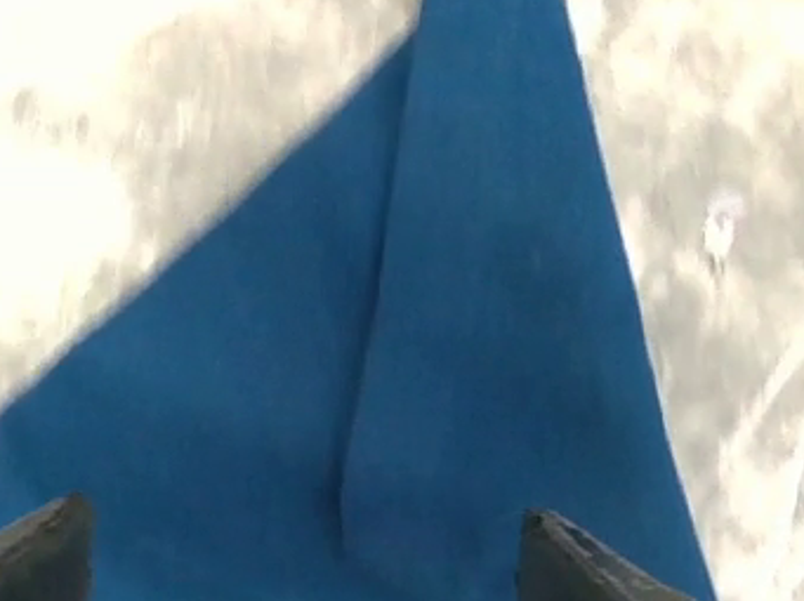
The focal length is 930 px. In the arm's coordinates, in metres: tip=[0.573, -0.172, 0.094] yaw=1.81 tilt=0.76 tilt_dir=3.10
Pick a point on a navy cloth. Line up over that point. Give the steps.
Navy cloth: at (392, 359)
Spot straight below the gripper: (240, 448)
Offset right in the image ≈ 0.035 m
Offset up in the image ≈ 0.021 m
Image right, in the arm's axes = (cos(yaw), sin(yaw)) = (cos(1.81), sin(1.81)) = (-0.237, 0.972)
Image up, in the arm's axes = (-sin(yaw), cos(yaw)) = (-0.972, -0.237)
Move = offset right × image right + offset up × image up = 0.035 × (-0.237, 0.972) + 0.021 × (-0.972, -0.237) = (-0.029, 0.029) m
Target = tip + move = (0.573, -0.172) + (-0.029, 0.029) = (0.544, -0.143) m
Length of the move = √((-0.029)² + 0.029²) = 0.041 m
Lined up before moving (within 0.02 m)? 0.041 ≥ 0.02, so no
